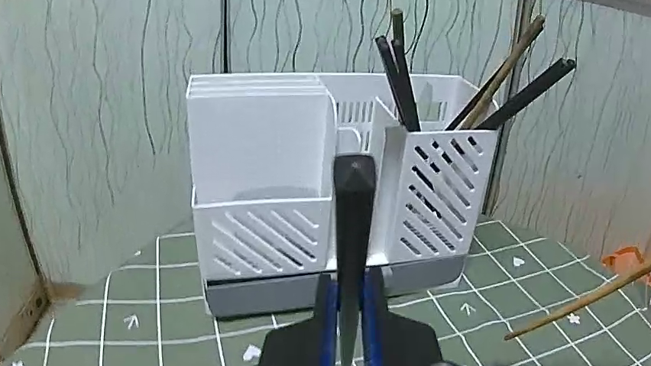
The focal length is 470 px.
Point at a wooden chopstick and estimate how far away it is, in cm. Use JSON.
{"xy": [478, 105], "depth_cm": 37.2}
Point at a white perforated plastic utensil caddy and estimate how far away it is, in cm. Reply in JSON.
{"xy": [266, 136], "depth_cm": 33.6}
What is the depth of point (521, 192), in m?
0.795
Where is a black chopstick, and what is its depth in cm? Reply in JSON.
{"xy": [563, 67], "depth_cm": 30.7}
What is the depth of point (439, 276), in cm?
42.0
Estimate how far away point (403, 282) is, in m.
0.410
